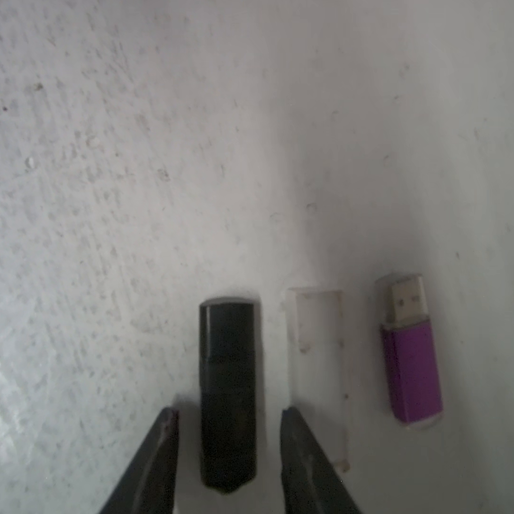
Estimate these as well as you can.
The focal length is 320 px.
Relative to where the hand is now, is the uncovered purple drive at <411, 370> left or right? right
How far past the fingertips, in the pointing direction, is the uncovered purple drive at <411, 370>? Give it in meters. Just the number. 0.018
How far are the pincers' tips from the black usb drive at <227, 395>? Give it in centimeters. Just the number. 0.9
